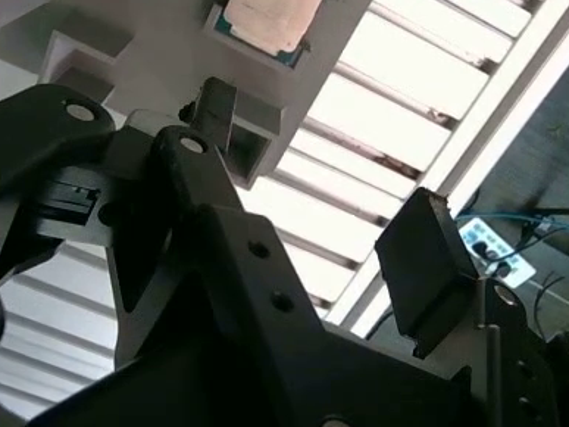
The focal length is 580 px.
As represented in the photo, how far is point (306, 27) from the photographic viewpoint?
0.995 feet

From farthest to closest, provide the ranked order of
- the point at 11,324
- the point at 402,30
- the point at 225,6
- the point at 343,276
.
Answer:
the point at 11,324 > the point at 343,276 > the point at 402,30 > the point at 225,6

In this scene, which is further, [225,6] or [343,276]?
[343,276]

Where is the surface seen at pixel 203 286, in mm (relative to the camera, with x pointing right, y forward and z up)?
(-12, 86, -11)

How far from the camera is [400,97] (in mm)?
346

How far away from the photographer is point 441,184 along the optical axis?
0.38 m

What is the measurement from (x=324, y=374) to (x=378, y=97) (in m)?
0.29

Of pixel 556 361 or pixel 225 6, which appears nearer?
pixel 556 361

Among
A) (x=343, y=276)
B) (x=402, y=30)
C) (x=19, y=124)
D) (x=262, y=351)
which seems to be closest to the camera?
(x=262, y=351)

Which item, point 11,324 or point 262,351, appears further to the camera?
point 11,324

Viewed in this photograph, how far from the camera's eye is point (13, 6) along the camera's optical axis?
0.698ft

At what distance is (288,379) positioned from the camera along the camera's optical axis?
67mm

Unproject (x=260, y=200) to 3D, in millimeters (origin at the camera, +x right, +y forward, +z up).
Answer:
(-15, 382, 8)

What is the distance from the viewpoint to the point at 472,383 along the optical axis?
9.3 cm

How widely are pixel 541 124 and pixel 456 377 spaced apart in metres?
1.26

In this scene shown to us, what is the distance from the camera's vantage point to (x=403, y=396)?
0.08 metres

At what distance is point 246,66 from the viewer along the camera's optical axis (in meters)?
0.33

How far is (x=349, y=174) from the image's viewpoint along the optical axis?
14.75 inches

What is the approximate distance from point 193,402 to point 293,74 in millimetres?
270

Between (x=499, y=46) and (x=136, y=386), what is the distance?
0.32m

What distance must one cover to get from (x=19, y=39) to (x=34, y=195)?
27.0 cm

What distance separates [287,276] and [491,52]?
0.958 ft

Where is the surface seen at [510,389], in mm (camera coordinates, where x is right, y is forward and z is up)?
(33, 86, -26)
